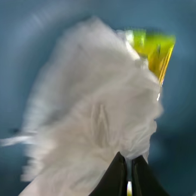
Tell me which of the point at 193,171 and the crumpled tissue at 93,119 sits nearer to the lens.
The point at 193,171.
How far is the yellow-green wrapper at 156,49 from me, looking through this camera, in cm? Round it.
Roughly 13cm from the viewpoint.
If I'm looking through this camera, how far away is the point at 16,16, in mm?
I'd say 151mm.
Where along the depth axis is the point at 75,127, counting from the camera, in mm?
Somewhere near 146mm.
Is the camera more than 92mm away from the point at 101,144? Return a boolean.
True
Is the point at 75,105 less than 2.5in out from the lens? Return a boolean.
False
